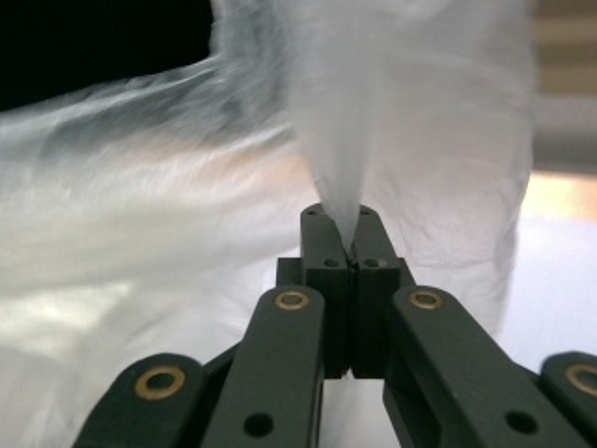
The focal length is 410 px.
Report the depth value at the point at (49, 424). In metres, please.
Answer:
0.285m
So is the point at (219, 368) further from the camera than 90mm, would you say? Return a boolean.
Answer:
false
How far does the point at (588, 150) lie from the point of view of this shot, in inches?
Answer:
61.1in
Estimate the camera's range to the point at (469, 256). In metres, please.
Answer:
0.343m
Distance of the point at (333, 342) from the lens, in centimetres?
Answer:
8.5cm
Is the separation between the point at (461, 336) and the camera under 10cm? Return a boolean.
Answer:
true
